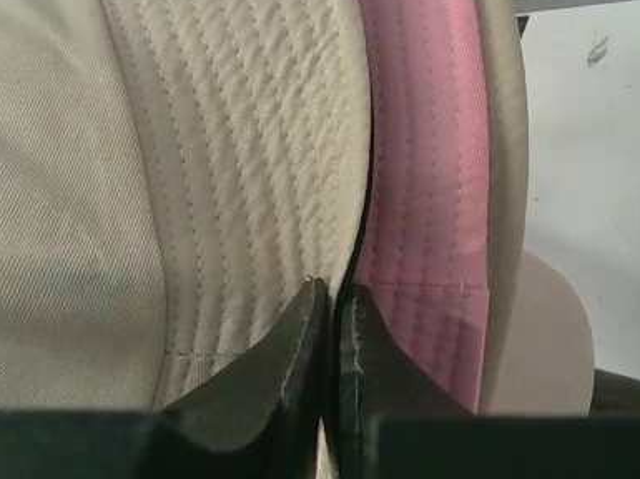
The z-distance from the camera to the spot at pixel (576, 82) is 60.1 centimetres.
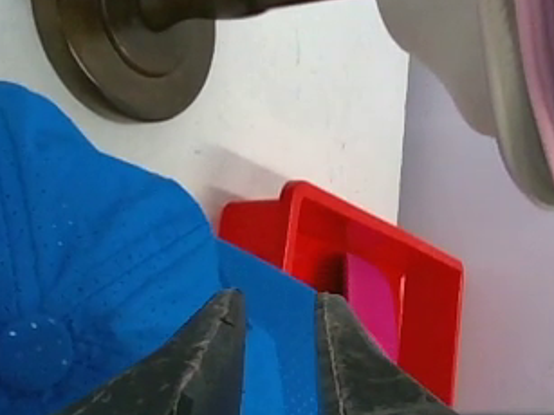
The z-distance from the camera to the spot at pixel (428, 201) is 94.3 centimetres.
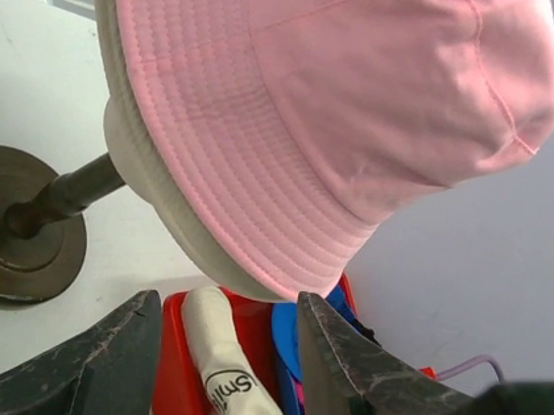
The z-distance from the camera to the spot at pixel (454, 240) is 81.5 centimetres.
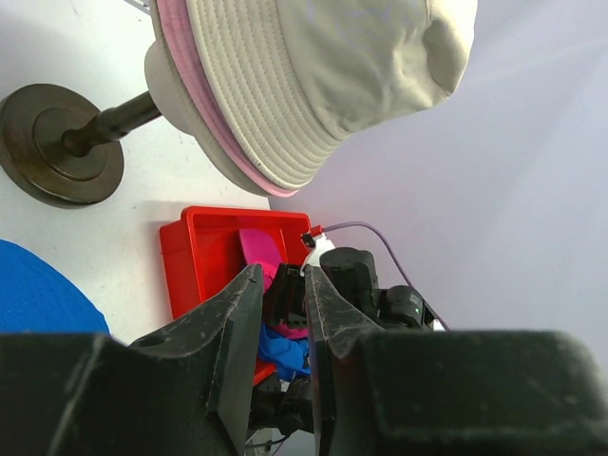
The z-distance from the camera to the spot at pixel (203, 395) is 6.7 centimetres.
